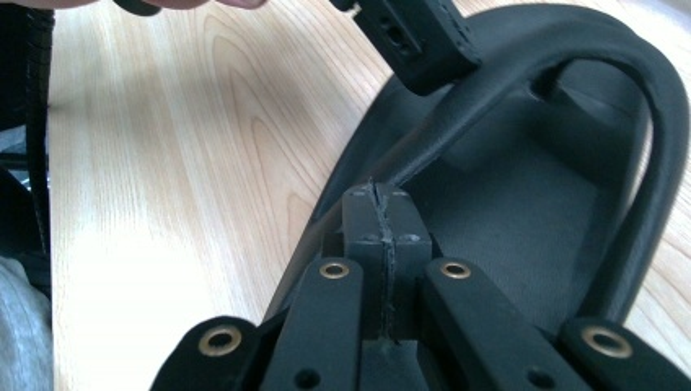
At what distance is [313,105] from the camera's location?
20.3 centimetres

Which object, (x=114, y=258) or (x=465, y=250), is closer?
(x=465, y=250)

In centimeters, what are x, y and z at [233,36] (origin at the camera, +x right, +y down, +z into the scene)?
(-7.7, -11.1, 24.7)

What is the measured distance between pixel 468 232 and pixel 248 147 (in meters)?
0.12

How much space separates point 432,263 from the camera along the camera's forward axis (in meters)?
0.07

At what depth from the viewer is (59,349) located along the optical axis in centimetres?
15.8

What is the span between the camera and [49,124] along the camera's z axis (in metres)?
0.24

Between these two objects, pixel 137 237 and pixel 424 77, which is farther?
pixel 137 237

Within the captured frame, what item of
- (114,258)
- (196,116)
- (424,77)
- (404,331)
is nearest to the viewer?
(404,331)

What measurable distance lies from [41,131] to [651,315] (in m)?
0.34

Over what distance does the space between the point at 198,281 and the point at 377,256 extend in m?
0.12

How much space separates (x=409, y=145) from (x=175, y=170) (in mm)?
144

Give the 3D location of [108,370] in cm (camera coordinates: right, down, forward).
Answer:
(-10.1, 7.5, 15.0)

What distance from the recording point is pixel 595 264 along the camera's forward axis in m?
0.13

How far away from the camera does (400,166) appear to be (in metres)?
0.11

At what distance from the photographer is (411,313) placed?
0.265 feet

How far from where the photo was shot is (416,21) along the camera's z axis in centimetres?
11.1

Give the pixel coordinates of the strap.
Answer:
(651, 105)
